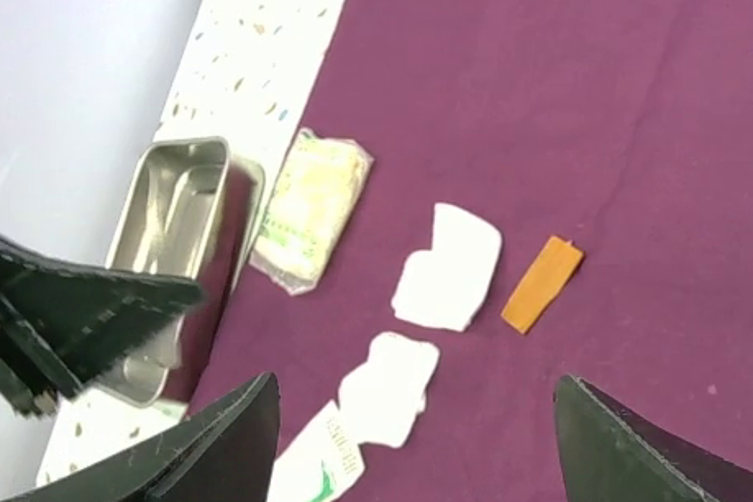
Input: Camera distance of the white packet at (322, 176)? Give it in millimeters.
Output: 480mm
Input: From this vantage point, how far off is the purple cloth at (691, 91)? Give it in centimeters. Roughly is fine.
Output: 35cm
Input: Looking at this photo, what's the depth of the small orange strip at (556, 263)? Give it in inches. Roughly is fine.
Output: 14in
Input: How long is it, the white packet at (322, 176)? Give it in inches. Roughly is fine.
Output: 5in
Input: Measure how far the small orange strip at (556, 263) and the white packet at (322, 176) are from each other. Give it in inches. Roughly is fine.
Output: 8in
